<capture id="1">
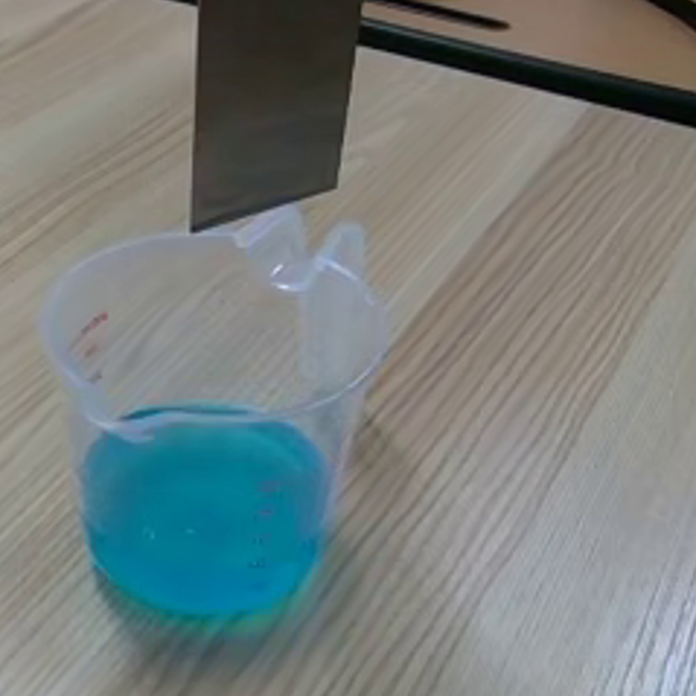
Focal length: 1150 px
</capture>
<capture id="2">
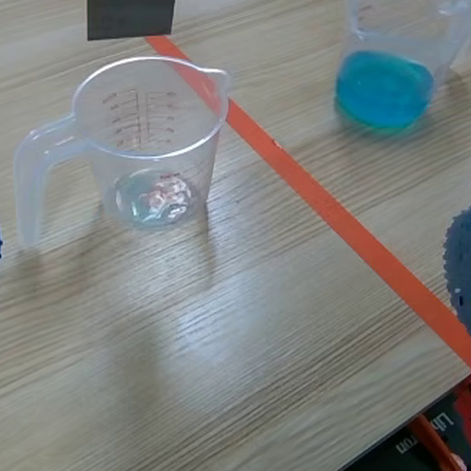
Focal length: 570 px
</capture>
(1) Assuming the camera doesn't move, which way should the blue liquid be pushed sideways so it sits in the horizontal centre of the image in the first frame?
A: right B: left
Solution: A: right
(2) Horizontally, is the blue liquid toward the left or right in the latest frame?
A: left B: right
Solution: B: right
